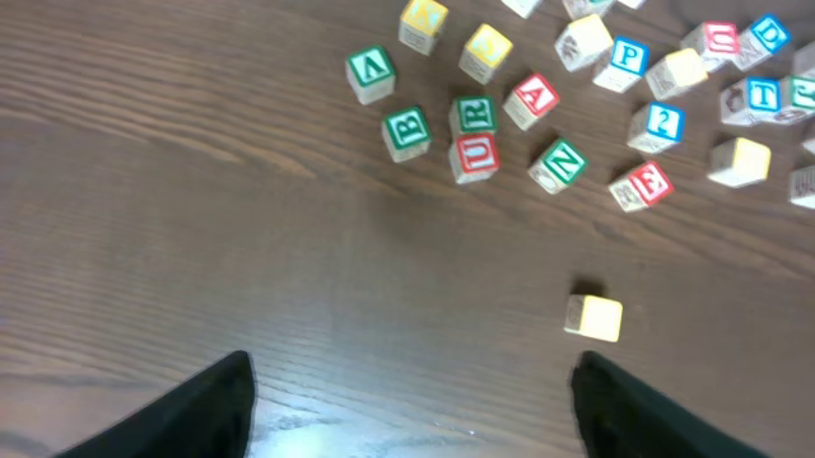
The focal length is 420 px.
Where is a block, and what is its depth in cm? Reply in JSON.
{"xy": [740, 157], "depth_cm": 34.7}
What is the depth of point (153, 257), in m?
0.319
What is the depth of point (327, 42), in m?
0.360
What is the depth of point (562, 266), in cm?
34.9
